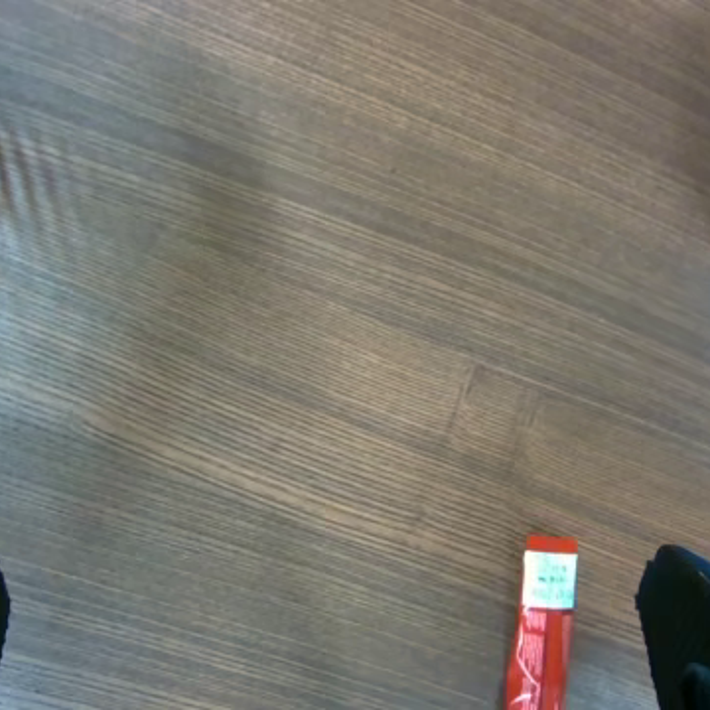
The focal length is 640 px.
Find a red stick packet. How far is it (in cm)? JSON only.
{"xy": [547, 608], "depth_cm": 30.5}
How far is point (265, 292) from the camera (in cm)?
30.4
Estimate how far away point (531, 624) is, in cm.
30.4
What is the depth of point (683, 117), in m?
0.361
